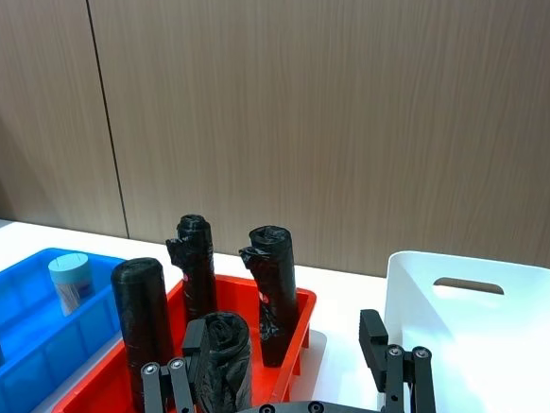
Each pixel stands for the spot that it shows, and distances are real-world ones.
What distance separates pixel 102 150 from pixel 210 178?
0.227 meters

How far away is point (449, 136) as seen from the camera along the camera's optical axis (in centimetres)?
51.5

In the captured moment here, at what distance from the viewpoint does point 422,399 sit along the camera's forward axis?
4.70 inches

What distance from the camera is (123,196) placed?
0.728 m

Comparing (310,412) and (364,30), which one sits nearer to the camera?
(310,412)

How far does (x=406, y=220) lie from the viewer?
575 mm

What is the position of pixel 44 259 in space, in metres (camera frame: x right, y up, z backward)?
(-0.347, -0.080, -0.556)

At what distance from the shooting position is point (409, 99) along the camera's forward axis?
51.4 centimetres

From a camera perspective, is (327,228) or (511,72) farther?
(327,228)

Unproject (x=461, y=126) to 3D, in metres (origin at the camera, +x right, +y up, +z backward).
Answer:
(0.255, 0.110, -0.505)

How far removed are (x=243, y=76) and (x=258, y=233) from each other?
0.291 metres

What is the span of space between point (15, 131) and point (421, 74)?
76.7cm

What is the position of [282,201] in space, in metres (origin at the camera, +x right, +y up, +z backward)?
(0.012, 0.008, -0.629)

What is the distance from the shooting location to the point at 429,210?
0.558m

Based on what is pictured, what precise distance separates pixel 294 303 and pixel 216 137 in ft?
1.075

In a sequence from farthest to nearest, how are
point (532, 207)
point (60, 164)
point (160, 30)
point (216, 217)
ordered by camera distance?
point (60, 164), point (216, 217), point (160, 30), point (532, 207)

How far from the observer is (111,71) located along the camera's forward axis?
64.0 centimetres

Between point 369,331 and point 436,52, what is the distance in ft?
1.493

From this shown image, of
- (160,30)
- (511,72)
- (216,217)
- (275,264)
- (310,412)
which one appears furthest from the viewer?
(216,217)

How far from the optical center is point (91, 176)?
2.411ft

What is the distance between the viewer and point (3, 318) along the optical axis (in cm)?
50.1

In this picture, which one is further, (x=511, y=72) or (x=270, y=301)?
(x=511, y=72)

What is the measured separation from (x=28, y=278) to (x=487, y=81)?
0.687 metres
